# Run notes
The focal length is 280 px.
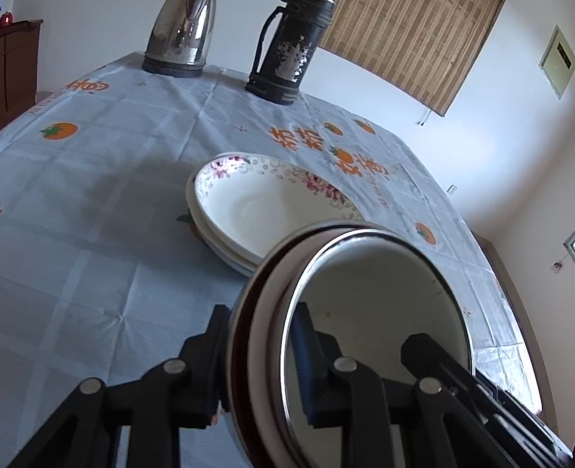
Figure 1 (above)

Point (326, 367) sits 79 millimeters from the camera.
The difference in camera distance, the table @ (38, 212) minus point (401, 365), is 56 millimeters.
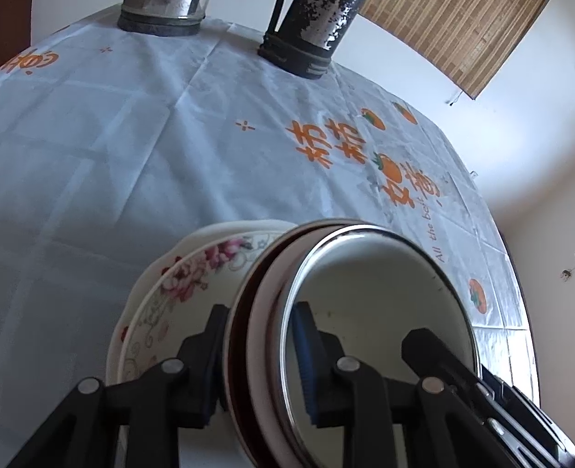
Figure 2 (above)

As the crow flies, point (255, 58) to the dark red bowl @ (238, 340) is 477 millimeters.
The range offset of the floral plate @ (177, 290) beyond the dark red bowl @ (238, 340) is 50 millimeters.
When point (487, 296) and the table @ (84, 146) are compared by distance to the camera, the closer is the table @ (84, 146).
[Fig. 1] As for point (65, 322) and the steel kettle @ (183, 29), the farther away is the steel kettle @ (183, 29).
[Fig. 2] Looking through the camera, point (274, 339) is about 71 millimeters away.
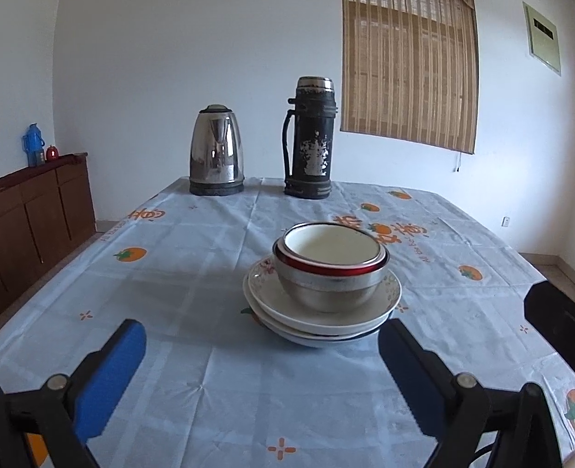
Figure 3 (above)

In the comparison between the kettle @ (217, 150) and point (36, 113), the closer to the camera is the kettle @ (217, 150).
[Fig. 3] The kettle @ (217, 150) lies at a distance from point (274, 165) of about 1351 millimeters.
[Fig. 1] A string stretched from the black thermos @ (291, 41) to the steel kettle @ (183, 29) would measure 250 millimeters.
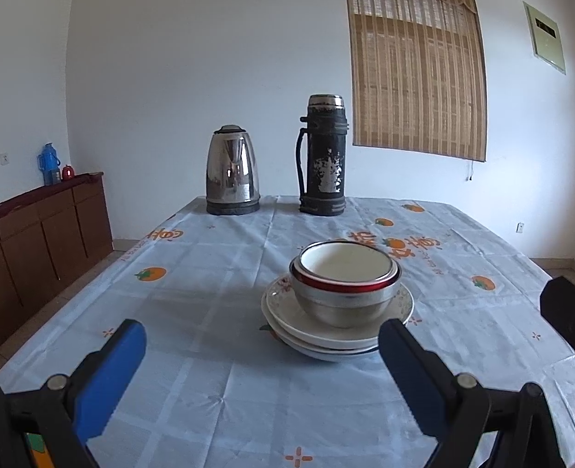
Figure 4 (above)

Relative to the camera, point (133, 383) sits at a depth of 232 millimeters.
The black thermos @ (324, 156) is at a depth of 727 millimeters.
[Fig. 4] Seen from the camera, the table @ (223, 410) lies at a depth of 219 millimeters.
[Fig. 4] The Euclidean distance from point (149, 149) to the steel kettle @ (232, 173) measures 1704 millimeters.
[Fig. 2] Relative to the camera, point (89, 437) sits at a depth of 41 millimeters.
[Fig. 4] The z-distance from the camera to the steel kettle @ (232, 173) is 755 millimeters.
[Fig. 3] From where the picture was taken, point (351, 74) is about 1790 millimeters away.
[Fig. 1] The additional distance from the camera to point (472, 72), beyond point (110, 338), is 1497 millimeters.
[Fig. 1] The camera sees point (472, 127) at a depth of 1996 millimeters.
